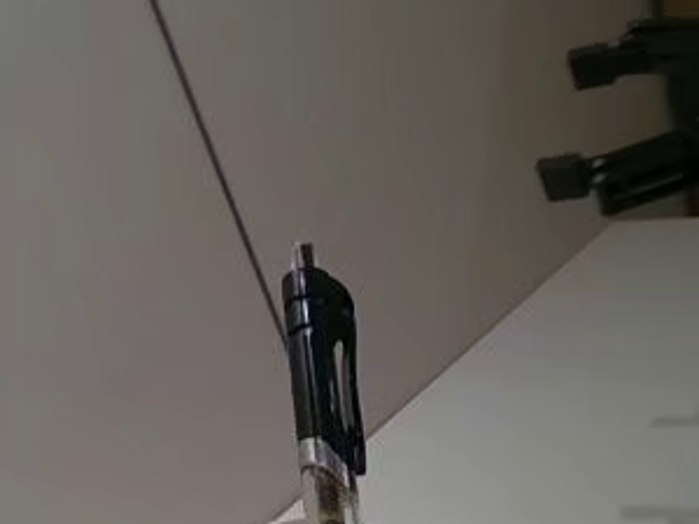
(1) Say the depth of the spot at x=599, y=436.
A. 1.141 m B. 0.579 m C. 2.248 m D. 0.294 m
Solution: B. 0.579 m
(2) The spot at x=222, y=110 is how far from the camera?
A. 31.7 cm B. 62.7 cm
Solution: B. 62.7 cm
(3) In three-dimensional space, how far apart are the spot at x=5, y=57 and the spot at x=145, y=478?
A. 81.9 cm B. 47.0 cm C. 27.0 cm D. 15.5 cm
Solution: C. 27.0 cm
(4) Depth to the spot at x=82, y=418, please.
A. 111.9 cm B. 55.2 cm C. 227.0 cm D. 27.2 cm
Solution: B. 55.2 cm
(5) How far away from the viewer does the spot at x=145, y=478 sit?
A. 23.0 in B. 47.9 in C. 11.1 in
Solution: A. 23.0 in
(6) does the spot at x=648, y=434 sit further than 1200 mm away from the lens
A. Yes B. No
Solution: B. No
